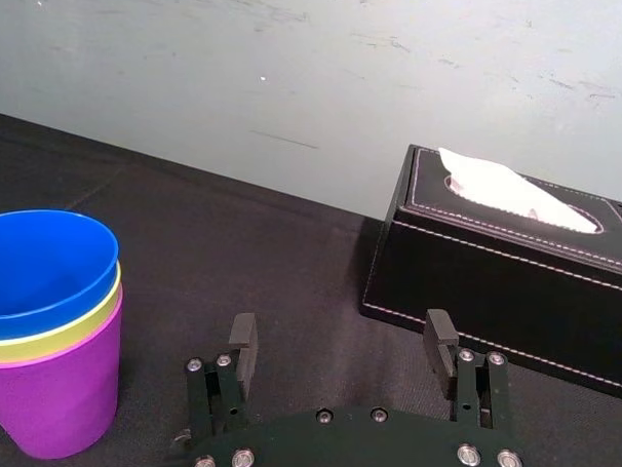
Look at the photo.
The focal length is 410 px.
Looking through the camera, the purple cup at (55, 397) is about 15.3 centimeters away.
Out of the spot at pixel (386, 57) and the spot at pixel (401, 227), the one further from the camera is the spot at pixel (386, 57).
For the spot at pixel (576, 45) versus the spot at pixel (612, 224), the deeper object is the spot at pixel (576, 45).
From the viewpoint of this photo, the spot at pixel (450, 82) is 57.4 centimeters away.
The distance separating the spot at pixel (401, 227) and the purple cup at (55, 397) is roughly 19.7 centimeters.
